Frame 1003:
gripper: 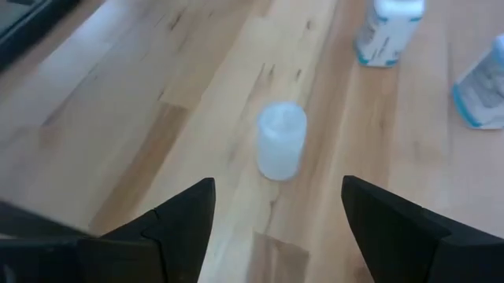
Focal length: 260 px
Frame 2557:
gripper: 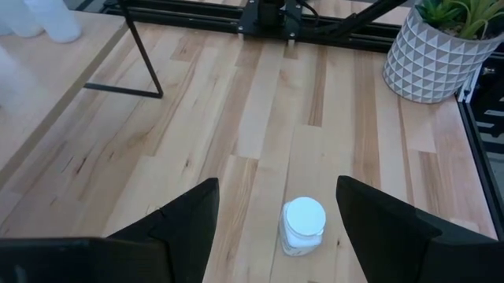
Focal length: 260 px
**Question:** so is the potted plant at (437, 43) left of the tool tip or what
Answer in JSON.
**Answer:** {"estimate": false}

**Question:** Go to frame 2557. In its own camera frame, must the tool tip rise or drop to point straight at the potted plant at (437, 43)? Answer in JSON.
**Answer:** {"estimate": "up"}

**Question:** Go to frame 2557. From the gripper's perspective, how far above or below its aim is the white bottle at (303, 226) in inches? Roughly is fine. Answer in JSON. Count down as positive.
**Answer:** {"down_in": 4}

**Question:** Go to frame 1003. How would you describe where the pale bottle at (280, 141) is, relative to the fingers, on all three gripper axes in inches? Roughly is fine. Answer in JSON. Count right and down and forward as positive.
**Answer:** {"right_in": 0, "down_in": 0, "forward_in": 2}

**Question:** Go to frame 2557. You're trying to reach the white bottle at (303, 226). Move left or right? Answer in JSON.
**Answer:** {"estimate": "right"}

